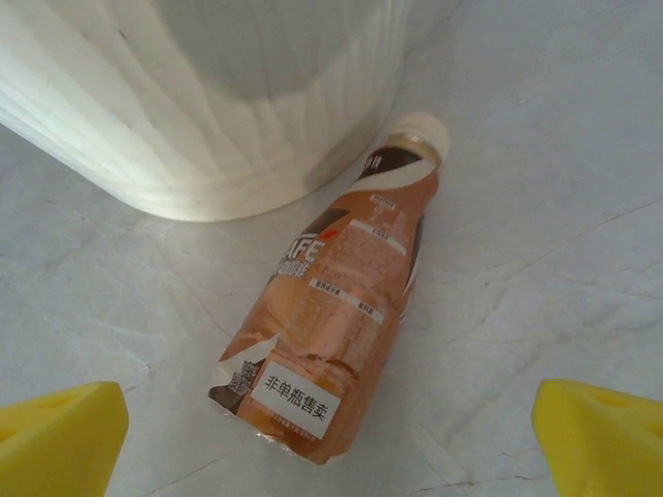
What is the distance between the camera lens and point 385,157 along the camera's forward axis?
191 millimetres

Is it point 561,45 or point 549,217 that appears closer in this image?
point 549,217

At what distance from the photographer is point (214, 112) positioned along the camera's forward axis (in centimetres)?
14.6

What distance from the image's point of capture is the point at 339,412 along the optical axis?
0.134 metres

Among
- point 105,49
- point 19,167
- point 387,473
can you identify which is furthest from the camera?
point 19,167

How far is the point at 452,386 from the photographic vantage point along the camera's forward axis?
0.604 feet

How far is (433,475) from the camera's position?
6.80 inches

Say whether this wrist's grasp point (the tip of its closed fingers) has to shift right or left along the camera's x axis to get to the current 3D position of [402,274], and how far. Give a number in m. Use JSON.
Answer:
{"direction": "right", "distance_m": 0.029}

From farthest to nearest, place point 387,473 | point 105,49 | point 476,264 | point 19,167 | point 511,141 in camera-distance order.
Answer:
point 19,167 > point 511,141 > point 476,264 > point 387,473 > point 105,49

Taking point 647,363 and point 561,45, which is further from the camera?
point 561,45

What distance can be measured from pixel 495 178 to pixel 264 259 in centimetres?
13.1

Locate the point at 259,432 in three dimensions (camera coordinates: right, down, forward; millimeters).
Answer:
(-21, 58, 128)

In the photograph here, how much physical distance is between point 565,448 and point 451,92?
208 mm

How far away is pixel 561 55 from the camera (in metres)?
0.240

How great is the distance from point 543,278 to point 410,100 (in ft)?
0.408

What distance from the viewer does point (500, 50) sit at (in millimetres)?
246

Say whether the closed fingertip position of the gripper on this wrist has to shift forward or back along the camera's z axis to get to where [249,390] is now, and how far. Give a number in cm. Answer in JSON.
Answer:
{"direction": "forward", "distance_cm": 4.1}

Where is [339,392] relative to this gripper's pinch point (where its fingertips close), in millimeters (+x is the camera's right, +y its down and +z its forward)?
(4, 12, 42)

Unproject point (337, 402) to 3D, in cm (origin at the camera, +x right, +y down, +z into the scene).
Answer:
(0.4, 5.0, 13.3)

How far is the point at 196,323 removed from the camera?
0.209 metres

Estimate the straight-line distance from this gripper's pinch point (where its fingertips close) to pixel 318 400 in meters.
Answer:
0.041

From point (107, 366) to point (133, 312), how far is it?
0.029m

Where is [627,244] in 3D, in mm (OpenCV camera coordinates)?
(148, -2, 197)

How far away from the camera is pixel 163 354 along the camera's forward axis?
205 millimetres

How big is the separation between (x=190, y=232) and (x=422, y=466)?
16.6 cm

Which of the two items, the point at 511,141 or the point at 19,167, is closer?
the point at 511,141

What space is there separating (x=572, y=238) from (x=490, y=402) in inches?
3.60
